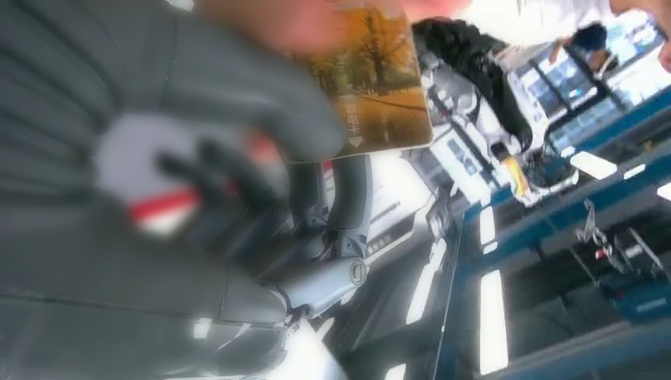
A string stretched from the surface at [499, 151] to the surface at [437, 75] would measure 0.4 metres.
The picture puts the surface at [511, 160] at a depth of 1.6 metres.
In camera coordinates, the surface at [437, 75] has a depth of 1.6 metres.
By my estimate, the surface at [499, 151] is 1.5 metres from the camera.
